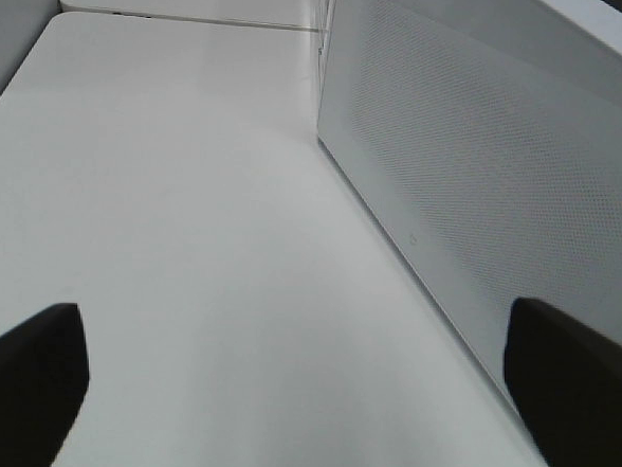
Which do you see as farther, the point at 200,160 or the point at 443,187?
the point at 200,160

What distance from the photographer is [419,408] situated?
1.222 ft

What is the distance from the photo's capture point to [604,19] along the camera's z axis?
0.246m

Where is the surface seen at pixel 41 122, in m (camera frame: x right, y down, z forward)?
(-0.276, -0.114, 0.528)

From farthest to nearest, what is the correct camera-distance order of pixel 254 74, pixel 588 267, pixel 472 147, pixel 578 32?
1. pixel 254 74
2. pixel 472 147
3. pixel 588 267
4. pixel 578 32

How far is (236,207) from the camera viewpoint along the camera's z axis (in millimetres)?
476

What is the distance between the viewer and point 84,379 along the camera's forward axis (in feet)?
0.395

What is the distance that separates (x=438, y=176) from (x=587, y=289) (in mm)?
127

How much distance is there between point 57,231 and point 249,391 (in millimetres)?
219

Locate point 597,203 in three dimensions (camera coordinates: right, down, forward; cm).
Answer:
(14.2, -1.5, 26.5)

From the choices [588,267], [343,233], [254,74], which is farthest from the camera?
[254,74]

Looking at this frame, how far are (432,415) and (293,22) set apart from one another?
1.704 feet

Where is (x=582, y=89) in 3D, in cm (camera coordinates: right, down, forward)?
(13.0, -6.9, 25.2)

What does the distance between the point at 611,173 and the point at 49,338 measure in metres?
0.250

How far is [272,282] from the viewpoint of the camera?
16.84 inches

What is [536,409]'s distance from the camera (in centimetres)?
11.2

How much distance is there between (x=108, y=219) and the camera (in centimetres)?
45.6

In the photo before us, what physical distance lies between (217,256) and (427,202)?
0.178 metres

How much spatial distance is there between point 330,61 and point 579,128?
0.259 m

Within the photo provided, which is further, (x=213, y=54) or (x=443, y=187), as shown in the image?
(x=213, y=54)

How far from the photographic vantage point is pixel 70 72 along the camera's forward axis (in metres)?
0.584

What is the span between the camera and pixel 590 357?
94 millimetres
